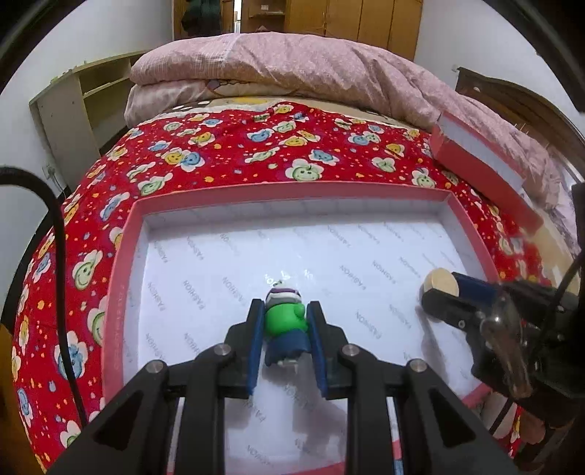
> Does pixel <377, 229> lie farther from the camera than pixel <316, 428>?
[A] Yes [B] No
A
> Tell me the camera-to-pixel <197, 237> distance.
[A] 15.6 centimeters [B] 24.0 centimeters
A
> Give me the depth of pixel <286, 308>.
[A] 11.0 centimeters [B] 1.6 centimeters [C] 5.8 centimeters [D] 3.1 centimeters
A
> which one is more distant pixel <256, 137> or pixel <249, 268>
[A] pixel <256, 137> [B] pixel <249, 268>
A
